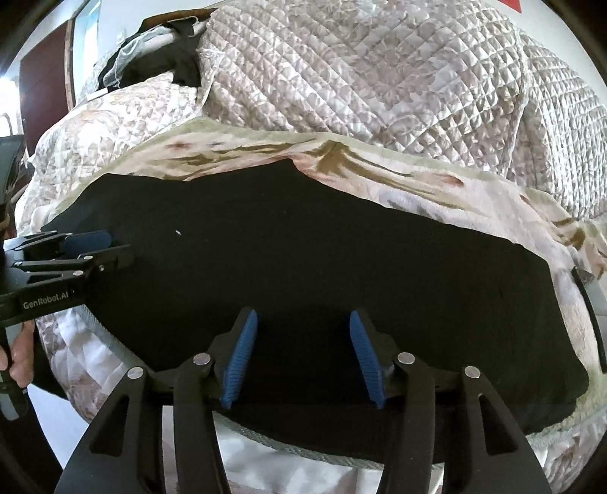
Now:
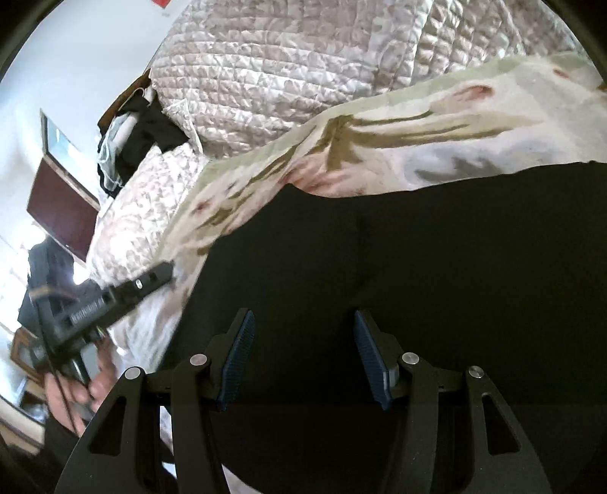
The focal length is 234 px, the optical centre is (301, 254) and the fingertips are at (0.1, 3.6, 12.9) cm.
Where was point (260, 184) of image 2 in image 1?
[247, 154]
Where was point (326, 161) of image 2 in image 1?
[317, 164]
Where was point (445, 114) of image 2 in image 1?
[421, 182]
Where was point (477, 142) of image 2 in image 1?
[437, 206]
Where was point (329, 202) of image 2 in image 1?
[321, 185]
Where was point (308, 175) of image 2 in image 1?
[300, 166]
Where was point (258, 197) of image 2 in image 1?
[244, 162]
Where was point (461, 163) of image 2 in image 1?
[422, 211]
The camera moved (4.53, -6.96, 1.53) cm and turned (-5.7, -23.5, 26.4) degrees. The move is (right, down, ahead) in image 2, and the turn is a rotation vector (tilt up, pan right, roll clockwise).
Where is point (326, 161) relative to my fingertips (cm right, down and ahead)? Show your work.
Same point in image 1: (317, 164)
Lens distortion: small
Without the rotation = (317, 164) rotated by (5.7, 23.5, -26.4) degrees = (366, 107)
Parallax in y = 107 - 161 = -54 px
Pixels from centre = 107 - 254 = -147 px
Depth = (focal length * move down - pixels from centre * move ahead) / parallax = (234 * (-6.96) - (-147) * 1.53) / (-54) = (-1628.64 - (-224.91)) / (-54) = -1403.73 / (-54) = 26.0 cm
Right of the camera ~ 2.9 cm
Down from the camera ~ -10.9 cm
Offset = (right, down, depth) - fingertips = (2.9, -10.9, 26.0) - (0.1, 3.6, 12.9) = (2.8, -14.5, 13.1) cm
Would closing now pinch that exact spot? no
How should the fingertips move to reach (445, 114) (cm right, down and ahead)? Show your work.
Same point in image 1: (421, 182)
Lens distortion: too large to triangulate
Estimated depth ~ 18.8 cm
Right of the camera ~ 16.0 cm
Down from the camera ~ -15.5 cm
Offset = (right, down, depth) - fingertips = (16.0, -15.5, 18.8) - (0.1, 3.6, 12.9) = (15.9, -19.1, 5.9) cm
Would closing now pinch that exact spot? no
